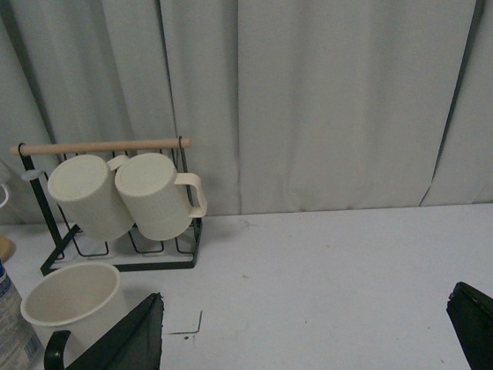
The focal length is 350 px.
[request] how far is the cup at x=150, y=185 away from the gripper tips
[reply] About 0.360 m
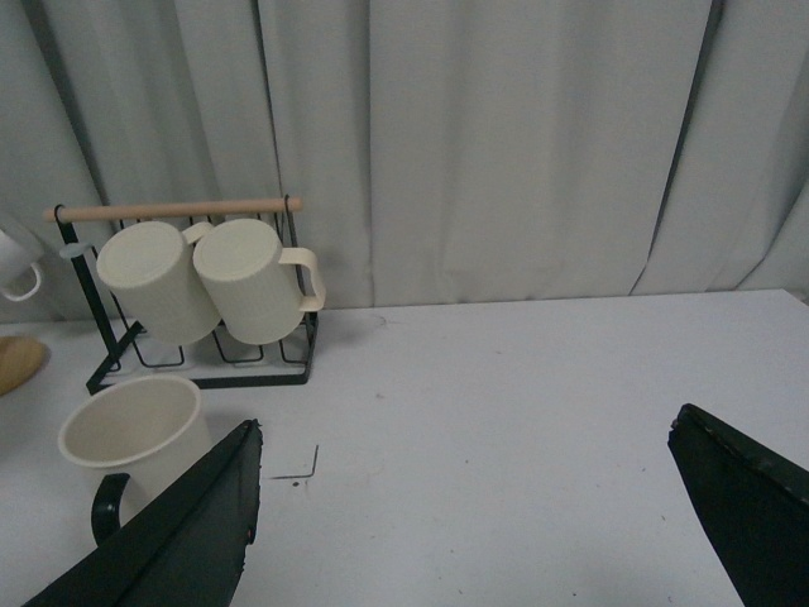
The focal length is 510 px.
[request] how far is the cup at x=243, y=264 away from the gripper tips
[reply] About 0.360 m
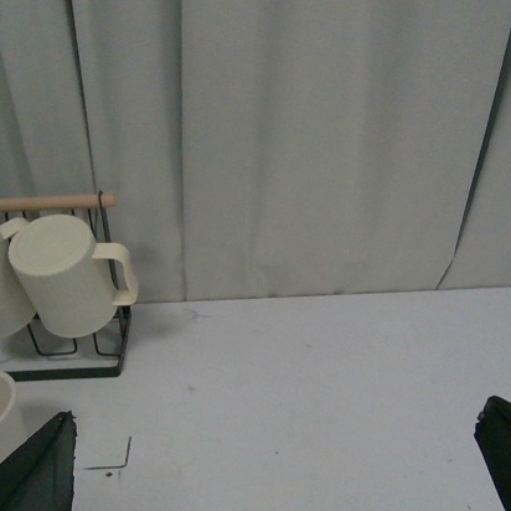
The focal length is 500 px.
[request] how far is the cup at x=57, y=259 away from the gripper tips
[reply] About 0.361 m
